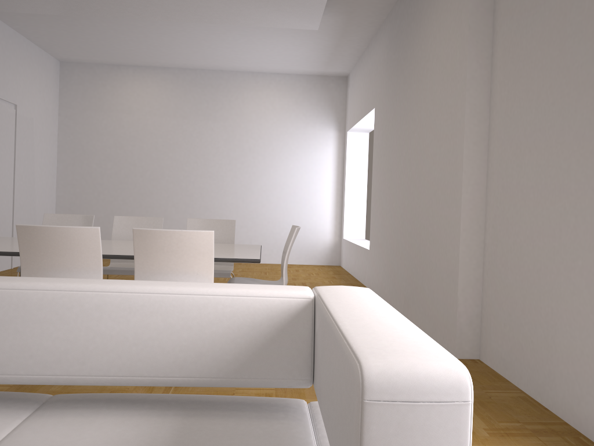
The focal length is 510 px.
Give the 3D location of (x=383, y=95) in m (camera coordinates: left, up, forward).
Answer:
(-1.09, 1.47, 6.51)

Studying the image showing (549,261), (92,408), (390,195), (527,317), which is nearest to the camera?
(92,408)

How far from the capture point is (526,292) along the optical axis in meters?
3.18

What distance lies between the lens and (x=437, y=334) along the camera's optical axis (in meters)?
4.22

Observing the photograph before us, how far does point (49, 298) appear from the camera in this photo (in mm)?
1376

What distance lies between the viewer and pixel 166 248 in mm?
3020

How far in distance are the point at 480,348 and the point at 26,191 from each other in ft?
23.6

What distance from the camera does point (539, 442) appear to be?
8.08 ft

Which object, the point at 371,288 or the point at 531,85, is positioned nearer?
the point at 531,85

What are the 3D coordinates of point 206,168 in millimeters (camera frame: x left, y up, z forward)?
(1656, 804, 9383)

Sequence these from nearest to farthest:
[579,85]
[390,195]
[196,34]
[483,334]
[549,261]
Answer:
[579,85] → [549,261] → [483,334] → [390,195] → [196,34]

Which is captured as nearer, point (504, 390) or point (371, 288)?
point (504, 390)

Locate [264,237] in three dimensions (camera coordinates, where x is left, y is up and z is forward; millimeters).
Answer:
(593, -460, 9470)

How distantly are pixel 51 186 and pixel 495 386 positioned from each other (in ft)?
26.8

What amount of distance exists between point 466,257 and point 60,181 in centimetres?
777

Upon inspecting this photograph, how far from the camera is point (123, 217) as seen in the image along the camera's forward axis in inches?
197

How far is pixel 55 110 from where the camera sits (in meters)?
9.09

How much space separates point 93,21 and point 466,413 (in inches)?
296

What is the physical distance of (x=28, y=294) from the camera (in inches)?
54.1

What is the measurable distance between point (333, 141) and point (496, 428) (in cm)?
732

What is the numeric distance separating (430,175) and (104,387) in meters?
3.07

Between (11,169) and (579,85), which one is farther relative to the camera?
(11,169)

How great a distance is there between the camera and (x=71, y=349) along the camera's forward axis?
1.35 meters
